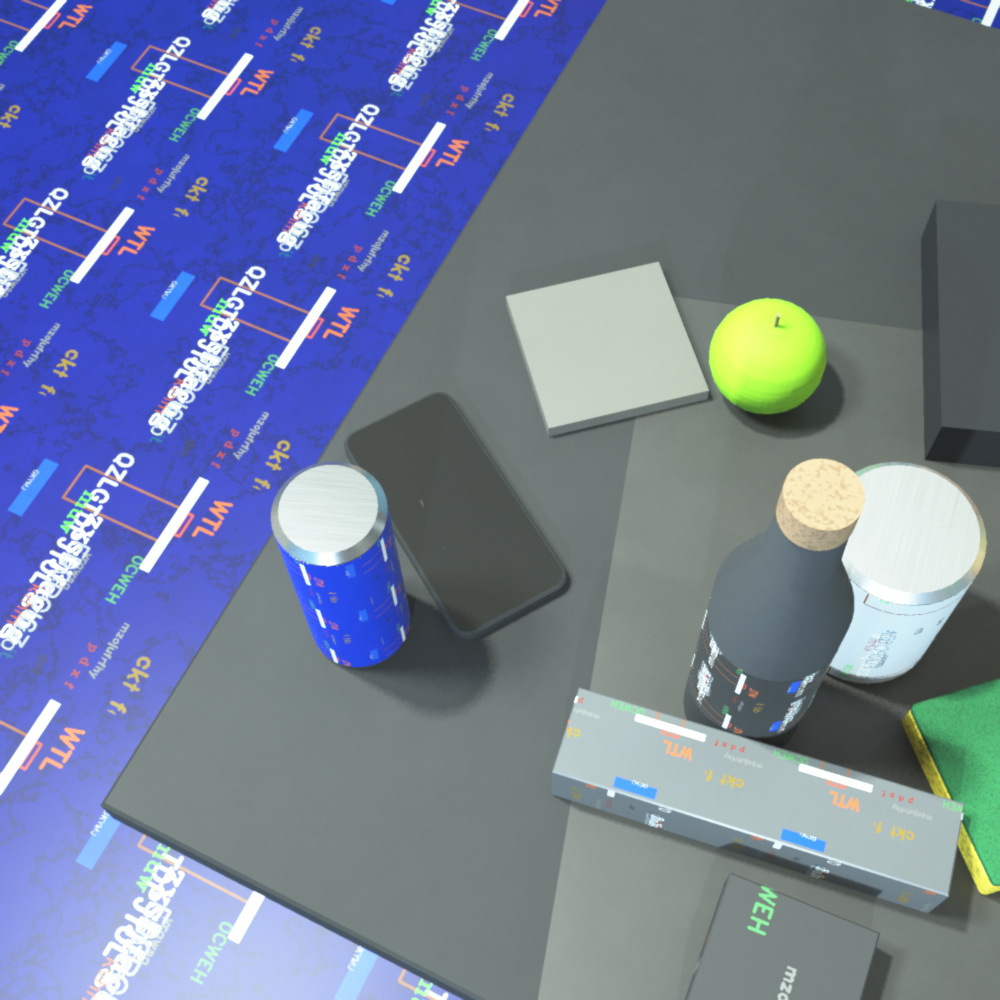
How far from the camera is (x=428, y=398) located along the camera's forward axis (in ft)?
2.602

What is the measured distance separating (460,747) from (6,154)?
1.640 m

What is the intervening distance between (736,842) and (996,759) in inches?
5.27

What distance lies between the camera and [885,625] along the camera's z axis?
643 millimetres

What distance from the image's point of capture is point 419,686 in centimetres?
72.0

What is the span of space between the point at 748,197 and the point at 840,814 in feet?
1.330

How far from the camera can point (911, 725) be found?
2.262ft

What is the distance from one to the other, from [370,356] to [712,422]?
1.114 meters

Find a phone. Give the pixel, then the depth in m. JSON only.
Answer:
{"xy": [457, 515], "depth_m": 0.757}

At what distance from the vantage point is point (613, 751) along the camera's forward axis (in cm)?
66.0

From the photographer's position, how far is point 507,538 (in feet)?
2.460

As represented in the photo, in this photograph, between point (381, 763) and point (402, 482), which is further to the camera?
point (402, 482)

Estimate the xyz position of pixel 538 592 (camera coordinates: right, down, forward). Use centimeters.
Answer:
(2.1, 4.9, 73.4)

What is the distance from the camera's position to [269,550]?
759mm

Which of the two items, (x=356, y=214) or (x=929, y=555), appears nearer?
(x=929, y=555)

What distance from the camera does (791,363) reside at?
2.443 ft

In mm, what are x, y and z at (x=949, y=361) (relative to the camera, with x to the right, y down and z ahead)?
(249, -77, 762)

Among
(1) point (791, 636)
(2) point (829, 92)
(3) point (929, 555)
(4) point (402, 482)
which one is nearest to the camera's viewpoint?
(1) point (791, 636)
